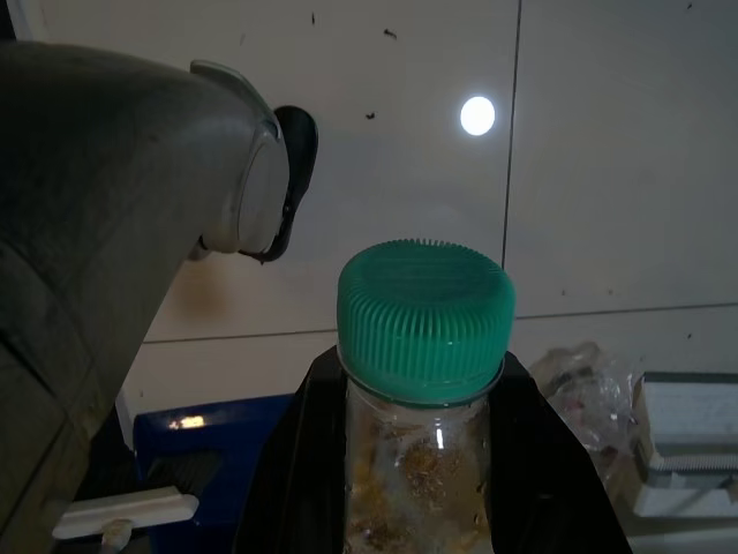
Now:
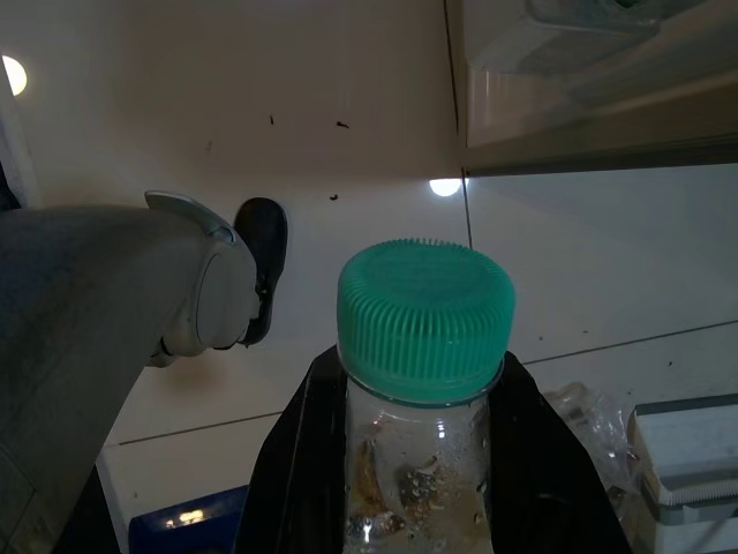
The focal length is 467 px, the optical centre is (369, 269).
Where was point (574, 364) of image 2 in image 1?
[591, 323]
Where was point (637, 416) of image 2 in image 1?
[644, 382]
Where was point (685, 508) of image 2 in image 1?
[673, 474]
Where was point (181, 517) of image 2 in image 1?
[184, 420]
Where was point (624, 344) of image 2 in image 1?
[646, 310]
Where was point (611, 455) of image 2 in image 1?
[613, 417]
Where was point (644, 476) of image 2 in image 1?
[639, 440]
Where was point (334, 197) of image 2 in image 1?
[371, 116]
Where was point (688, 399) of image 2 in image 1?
[699, 373]
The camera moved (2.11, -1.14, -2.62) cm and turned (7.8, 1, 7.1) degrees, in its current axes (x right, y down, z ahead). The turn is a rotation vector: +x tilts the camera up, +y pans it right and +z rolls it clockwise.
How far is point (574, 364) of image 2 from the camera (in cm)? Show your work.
In image 1: (591, 323)
Lens distortion: small
Without the rotation = (591, 323) rotated by (-7.8, -1, -7.1) degrees = (595, 360)
Parallax in x = 595 - 574 = 21 px
Pixels from centre = 595 - 369 = 226 px
Depth = (focal length · move right - pixels from centre · move ahead) / parallax = (467 · 2.11 - 226 · (-2.62)) / 21 = (985.37 - (-592.12)) / 21 = 1577.49 / 21 = 75.1 cm
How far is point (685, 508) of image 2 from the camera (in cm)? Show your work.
In image 1: (673, 474)
Lens distortion: small
Without the rotation = (673, 474) rotated by (-7.8, -1, -7.1) degrees = (710, 510)
Parallax in x = 710 - 685 = 25 px
Pixels from centre = 710 - 369 = 341 px
Depth = (focal length · move right - pixels from centre · move ahead) / parallax = (467 · 2.11 - 341 · (-2.62)) / 25 = (985.37 - (-893.42)) / 25 = 1878.79 / 25 = 75.2 cm
